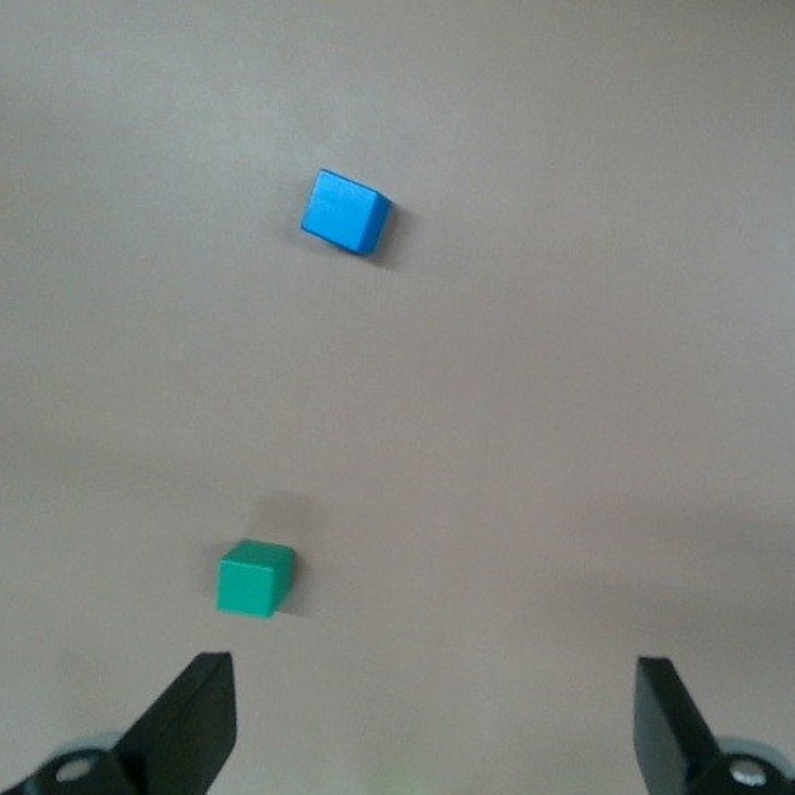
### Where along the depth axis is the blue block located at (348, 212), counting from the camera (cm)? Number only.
51.8

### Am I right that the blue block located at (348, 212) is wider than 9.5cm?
nope

